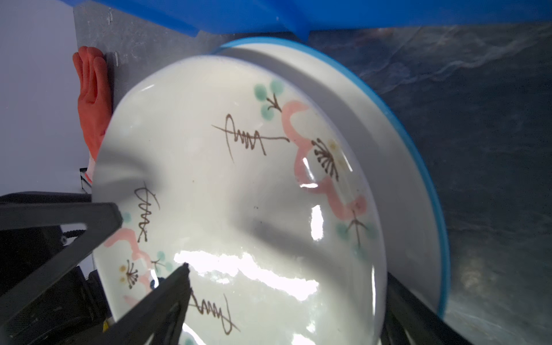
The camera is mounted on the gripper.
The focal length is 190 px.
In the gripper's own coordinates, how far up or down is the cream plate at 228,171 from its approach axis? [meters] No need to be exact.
0.03 meters up
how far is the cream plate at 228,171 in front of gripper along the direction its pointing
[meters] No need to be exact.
roughly 0.04 meters
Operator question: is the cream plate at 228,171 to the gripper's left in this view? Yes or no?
yes
